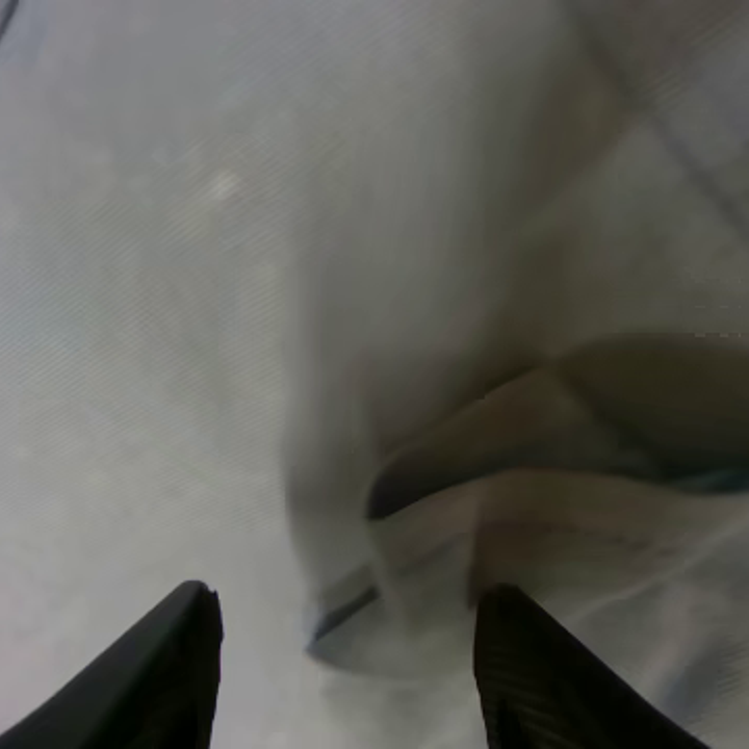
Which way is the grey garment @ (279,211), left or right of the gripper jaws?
left

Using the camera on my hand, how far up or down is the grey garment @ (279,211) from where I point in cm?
5.1 centimetres up

